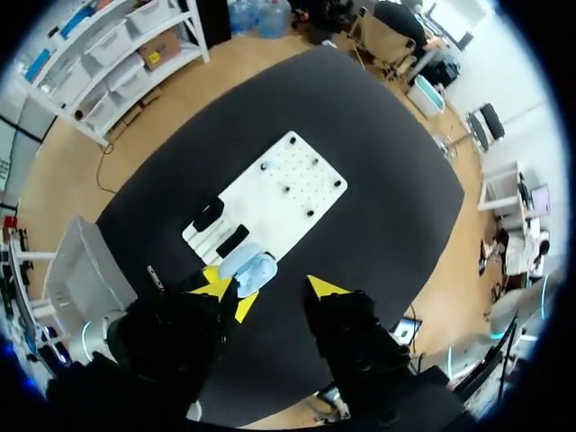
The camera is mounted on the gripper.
Is the surface at [246, 283] at a shallower depth than the surface at [376, 232]?
a. No b. Yes
b.
How far away from the viewer does the case located at [247, 265] sit?
a. 2 inches b. 6 inches c. 3 inches d. 1 inch
b.
Estimate the distance that separates the surface at [376, 232] and the surface at [232, 242].
a. 17 inches b. 11 inches c. 8 inches
b.
By what amount is the surface at [360, 188] deeper than the surface at [232, 242]?
a. 9 inches b. 6 inches c. 2 inches d. 4 inches
c.
